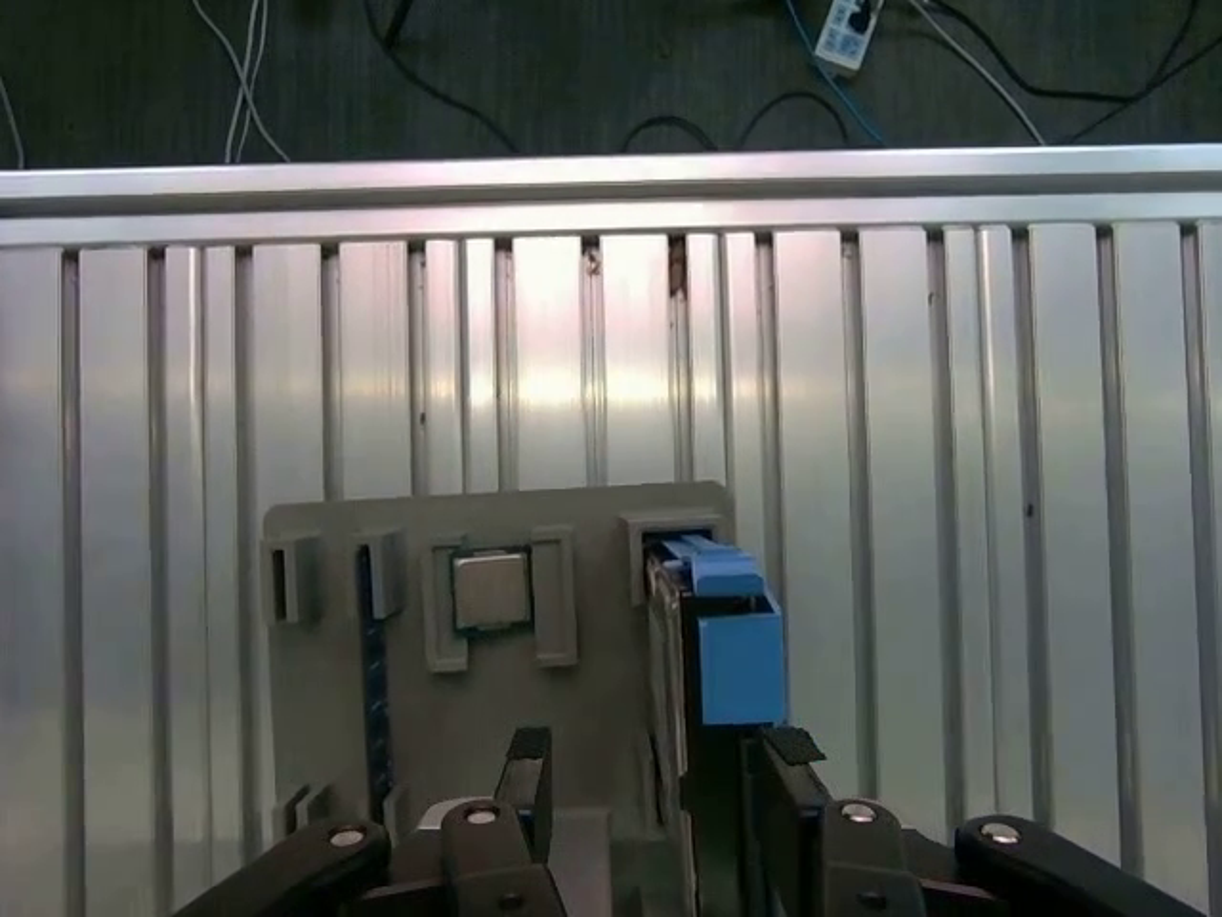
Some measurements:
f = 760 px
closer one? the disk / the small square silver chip disk
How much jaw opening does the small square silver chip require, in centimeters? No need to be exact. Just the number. 3
